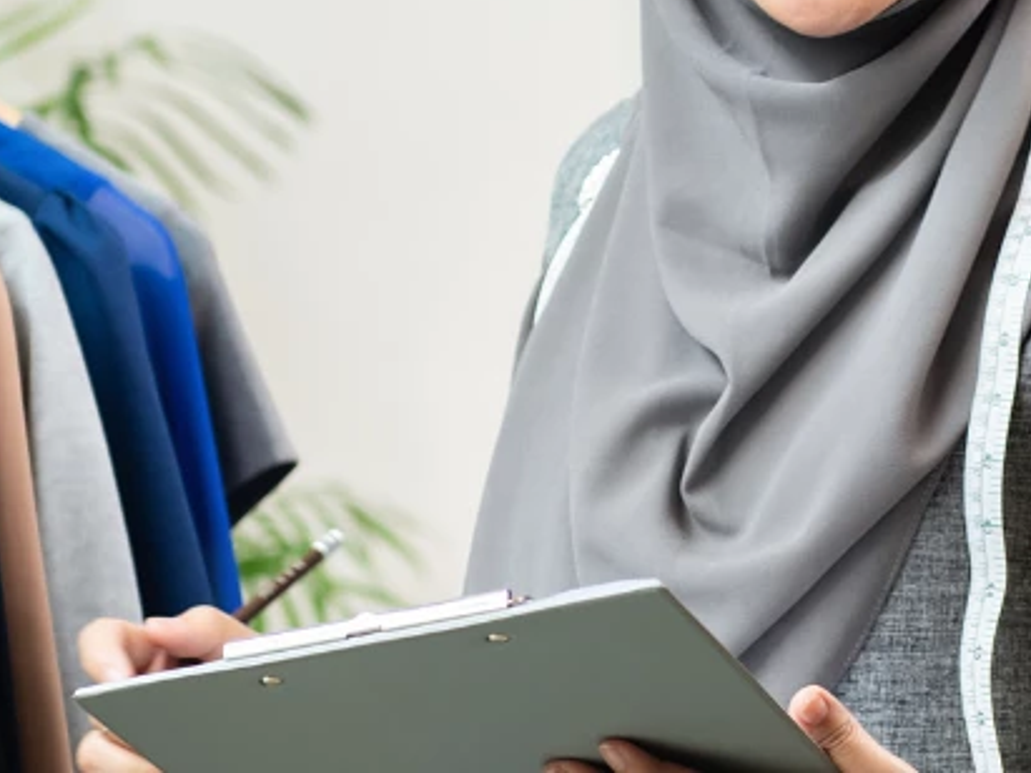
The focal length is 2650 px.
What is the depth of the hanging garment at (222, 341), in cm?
172.4
